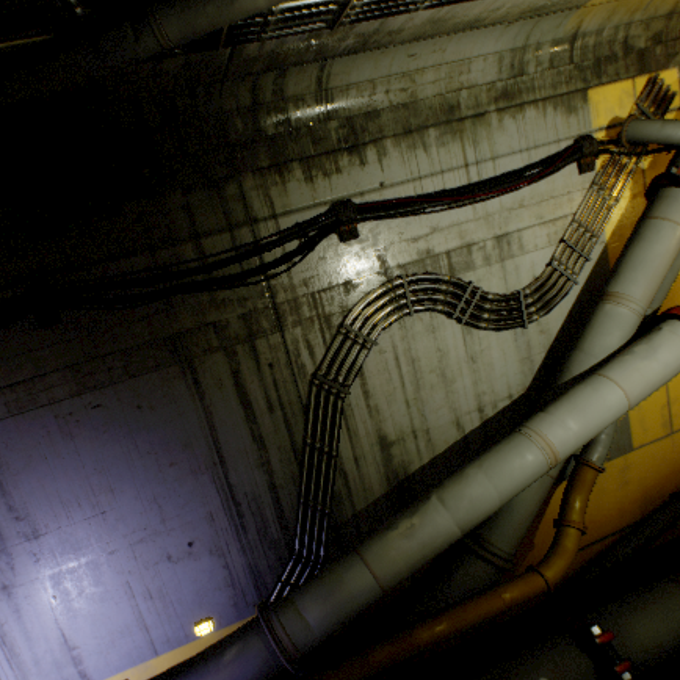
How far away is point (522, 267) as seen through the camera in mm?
6074

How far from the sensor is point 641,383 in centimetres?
522

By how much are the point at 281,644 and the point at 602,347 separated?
442 cm

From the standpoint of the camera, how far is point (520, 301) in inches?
236

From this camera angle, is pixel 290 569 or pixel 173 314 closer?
pixel 173 314

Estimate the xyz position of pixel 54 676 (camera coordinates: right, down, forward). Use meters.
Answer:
(-2.90, 3.41, 4.64)

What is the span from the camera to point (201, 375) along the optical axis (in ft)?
16.0

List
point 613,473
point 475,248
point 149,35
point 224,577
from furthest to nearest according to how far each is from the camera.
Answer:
point 613,473
point 475,248
point 224,577
point 149,35

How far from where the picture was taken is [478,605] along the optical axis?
5073 mm

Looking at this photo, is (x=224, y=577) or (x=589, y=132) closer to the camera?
(x=224, y=577)

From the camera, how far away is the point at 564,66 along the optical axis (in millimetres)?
5981

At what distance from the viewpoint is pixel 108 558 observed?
4728 mm

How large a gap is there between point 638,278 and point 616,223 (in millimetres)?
1026

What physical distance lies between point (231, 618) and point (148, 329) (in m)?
3.27

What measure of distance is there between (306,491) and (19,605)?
303 centimetres

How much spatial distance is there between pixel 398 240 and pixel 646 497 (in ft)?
16.6

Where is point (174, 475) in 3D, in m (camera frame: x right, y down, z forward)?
(-1.69, 1.38, 4.88)

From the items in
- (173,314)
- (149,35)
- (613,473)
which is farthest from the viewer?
(613,473)

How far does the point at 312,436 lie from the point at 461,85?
4.00m

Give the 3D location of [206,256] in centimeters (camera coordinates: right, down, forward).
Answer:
(-130, -80, 476)

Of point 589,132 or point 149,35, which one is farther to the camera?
point 589,132

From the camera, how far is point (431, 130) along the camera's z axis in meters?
5.50

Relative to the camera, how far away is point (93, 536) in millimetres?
4654
